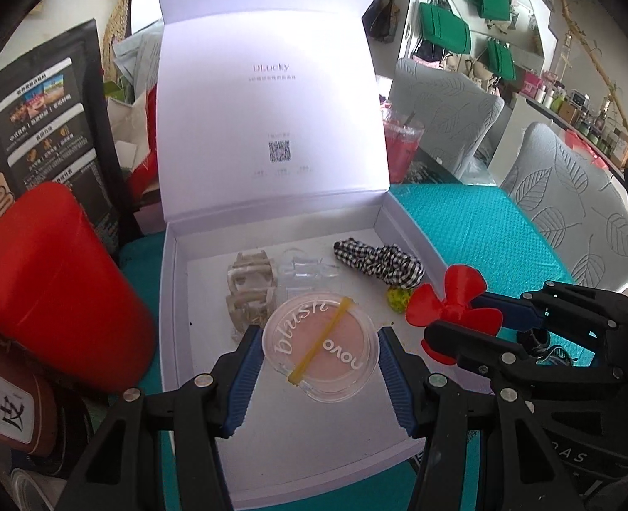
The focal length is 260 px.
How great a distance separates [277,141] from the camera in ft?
0.687

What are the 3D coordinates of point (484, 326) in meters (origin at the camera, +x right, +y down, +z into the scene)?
(0.086, 0.035, 0.105)

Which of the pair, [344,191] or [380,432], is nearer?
[380,432]

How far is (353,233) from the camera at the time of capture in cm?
28.0

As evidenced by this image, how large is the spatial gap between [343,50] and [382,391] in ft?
1.059

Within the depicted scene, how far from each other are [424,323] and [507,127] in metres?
1.797

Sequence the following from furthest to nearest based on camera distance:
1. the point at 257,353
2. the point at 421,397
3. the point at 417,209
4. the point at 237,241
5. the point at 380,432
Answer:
the point at 417,209 > the point at 237,241 > the point at 380,432 > the point at 257,353 > the point at 421,397

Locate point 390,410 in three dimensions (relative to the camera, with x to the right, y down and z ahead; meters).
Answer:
(0.058, 0.119, 0.163)

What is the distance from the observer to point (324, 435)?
15.0 centimetres

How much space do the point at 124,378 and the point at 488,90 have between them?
2.756 meters

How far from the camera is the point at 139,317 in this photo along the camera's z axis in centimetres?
16.0

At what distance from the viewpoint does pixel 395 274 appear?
0.195 meters

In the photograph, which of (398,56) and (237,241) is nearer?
(237,241)

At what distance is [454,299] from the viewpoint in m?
0.112

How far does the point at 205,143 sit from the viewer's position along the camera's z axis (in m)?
0.192

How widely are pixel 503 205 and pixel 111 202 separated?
0.555 metres

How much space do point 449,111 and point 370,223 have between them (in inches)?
24.50

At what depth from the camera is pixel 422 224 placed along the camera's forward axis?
30.6 centimetres

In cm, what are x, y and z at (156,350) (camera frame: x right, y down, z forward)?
(-13.5, 7.9, 17.7)

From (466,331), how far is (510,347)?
2.4 centimetres

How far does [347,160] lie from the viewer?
0.762ft

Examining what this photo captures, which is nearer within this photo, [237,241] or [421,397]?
[421,397]

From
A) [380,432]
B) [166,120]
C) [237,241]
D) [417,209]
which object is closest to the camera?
[380,432]
